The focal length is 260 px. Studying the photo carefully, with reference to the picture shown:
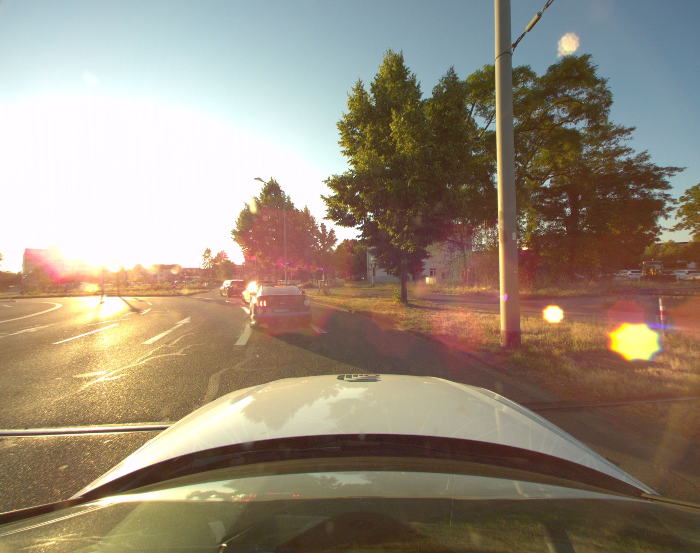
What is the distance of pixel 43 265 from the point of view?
257 feet

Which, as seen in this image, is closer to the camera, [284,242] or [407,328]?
[407,328]

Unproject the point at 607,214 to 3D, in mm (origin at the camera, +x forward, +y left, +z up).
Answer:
(17639, -16990, 3999)

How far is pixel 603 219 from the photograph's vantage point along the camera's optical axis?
59.0 feet

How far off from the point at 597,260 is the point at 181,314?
26.5 m

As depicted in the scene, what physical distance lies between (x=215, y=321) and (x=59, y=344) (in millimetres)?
3554

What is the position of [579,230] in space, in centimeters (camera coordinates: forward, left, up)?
(1975, -1691, 332)

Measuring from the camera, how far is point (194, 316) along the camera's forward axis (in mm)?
10245

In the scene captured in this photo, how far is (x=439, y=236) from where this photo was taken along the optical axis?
10.7m

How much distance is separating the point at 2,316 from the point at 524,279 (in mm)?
29790

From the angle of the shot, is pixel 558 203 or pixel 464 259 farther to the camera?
pixel 464 259

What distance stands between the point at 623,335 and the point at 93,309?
2077 cm

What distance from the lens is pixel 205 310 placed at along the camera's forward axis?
12275mm

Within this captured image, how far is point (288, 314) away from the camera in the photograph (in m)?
7.65

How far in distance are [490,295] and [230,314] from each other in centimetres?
1368

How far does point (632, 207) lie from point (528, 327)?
23.4 meters

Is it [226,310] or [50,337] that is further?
[226,310]

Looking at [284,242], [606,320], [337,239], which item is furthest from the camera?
[284,242]

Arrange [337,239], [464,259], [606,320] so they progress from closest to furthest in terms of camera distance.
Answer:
[606,320]
[337,239]
[464,259]

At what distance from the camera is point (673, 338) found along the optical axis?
5139 millimetres

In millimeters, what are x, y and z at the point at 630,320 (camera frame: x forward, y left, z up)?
(7556, -7944, -1309)

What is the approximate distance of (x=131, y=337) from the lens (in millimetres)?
6511

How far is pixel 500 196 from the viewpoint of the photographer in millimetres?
4997
